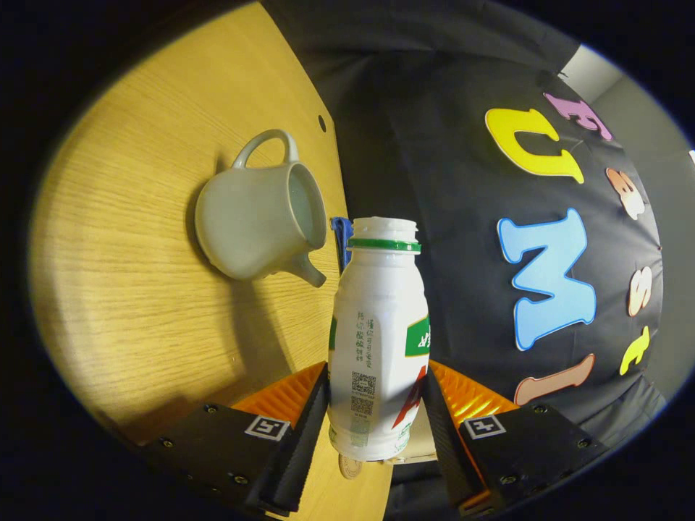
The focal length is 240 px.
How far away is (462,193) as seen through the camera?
472 mm

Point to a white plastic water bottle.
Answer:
(376, 340)

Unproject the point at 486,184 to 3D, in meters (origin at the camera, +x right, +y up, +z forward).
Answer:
(0.326, 0.214, 0.453)

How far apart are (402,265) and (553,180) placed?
0.63 m

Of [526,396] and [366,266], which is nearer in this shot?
[366,266]

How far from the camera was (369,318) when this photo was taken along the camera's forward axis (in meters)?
0.10

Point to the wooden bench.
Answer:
[127, 311]

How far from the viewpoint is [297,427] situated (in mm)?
67

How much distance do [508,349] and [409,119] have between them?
0.74 metres

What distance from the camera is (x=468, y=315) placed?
17.65 inches

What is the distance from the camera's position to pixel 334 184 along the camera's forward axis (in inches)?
20.47

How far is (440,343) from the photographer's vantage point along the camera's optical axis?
46.6cm

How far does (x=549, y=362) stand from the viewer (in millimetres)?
364

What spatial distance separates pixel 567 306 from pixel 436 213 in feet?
1.43

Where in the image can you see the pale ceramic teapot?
(257, 221)

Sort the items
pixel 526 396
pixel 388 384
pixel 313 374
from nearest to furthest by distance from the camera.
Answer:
pixel 388 384 → pixel 313 374 → pixel 526 396

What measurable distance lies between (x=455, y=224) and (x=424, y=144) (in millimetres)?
267

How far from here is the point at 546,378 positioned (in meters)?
0.36

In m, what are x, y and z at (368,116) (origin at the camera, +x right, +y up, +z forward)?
(0.047, 0.498, 0.571)

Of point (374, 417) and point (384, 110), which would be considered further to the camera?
point (384, 110)
